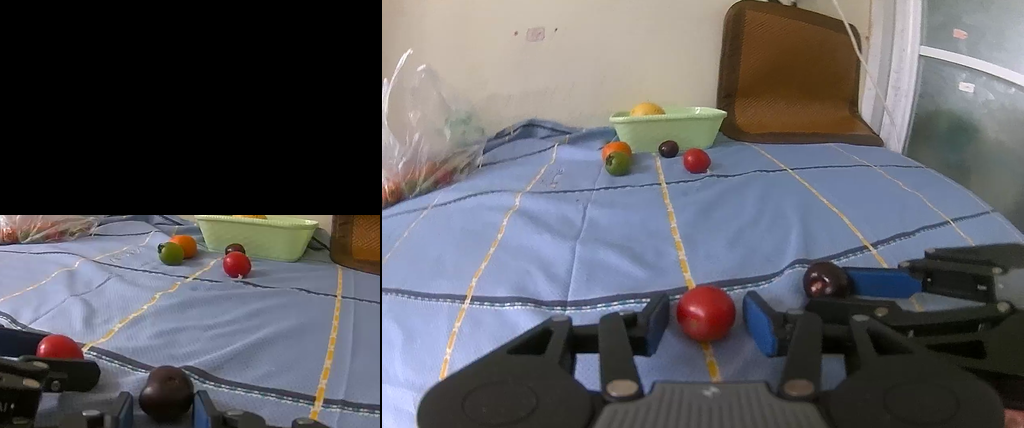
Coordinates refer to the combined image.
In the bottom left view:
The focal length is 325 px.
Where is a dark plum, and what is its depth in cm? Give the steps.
Position in the image: (167, 398)
Edges: (155, 421), (180, 368)
Apparent size = √((180 - 155)² + (421 - 368)²) = 59 px
Actual size ≈ 2.6 cm
Depth = focal length · actual size / apparent size = 325 · 2.6 / 59 = 14.3 cm
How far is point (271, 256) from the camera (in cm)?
40.6
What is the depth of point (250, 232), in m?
0.40
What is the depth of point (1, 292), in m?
0.34
